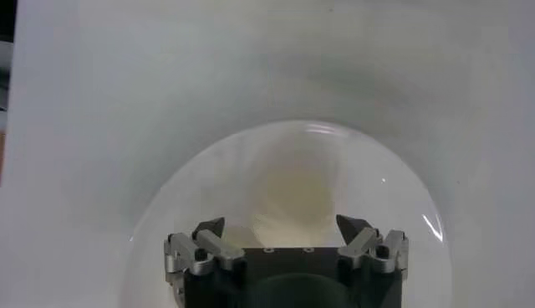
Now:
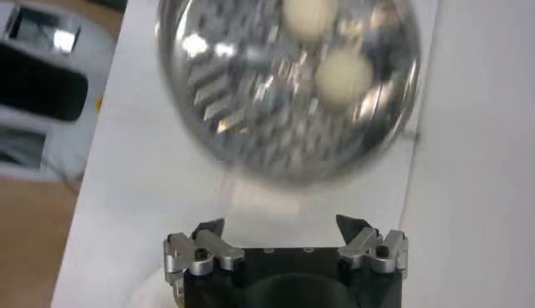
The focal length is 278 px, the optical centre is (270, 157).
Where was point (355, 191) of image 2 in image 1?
[503, 49]
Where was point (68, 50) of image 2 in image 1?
out of view
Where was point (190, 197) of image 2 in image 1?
[223, 67]
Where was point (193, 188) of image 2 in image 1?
[227, 51]
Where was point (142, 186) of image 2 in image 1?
[133, 50]
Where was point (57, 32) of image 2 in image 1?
out of view
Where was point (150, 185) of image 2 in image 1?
[149, 47]
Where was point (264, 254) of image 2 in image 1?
on the gripper
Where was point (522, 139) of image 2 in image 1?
out of view
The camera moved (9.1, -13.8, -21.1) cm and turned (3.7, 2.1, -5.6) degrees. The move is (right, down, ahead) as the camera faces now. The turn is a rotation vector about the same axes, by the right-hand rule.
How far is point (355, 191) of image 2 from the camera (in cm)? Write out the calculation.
Match in image 1: (503, 49)
Lens distortion: small
With the camera's turn undone = (503, 49) rotated by (-3.7, -2.1, 5.6) degrees = (490, 93)
Shift in x = 490 - 355 = 135 px
Pixels from centre = 490 - 270 = 220 px
Depth = (focal length * move right - pixels from centre * move ahead) / shift = (278 * 9.1 - 220 * (-21.1)) / 135 = (2529.8 - (-4642)) / 135 = 7171.8 / 135 = 53.1 cm
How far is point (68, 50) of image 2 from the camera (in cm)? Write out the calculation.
Match in image 1: out of view, so can't triangulate
Depth by eye ≈ 88.9 cm
